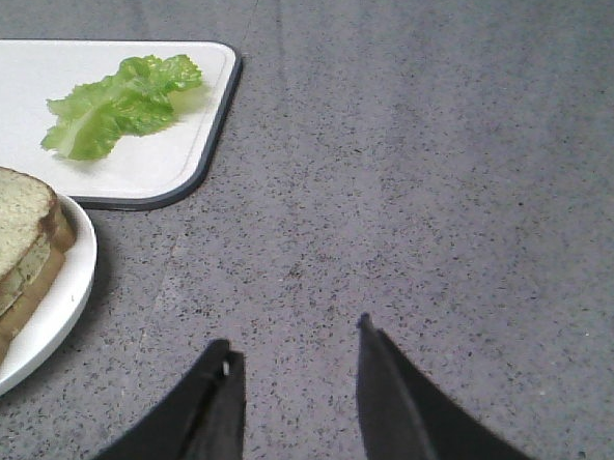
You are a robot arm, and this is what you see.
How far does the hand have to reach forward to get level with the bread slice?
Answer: Approx. 189 millimeters.
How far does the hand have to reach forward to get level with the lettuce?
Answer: Approx. 343 millimeters.
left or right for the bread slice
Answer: left
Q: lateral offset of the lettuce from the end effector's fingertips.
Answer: Approximately 139 millimeters to the left.
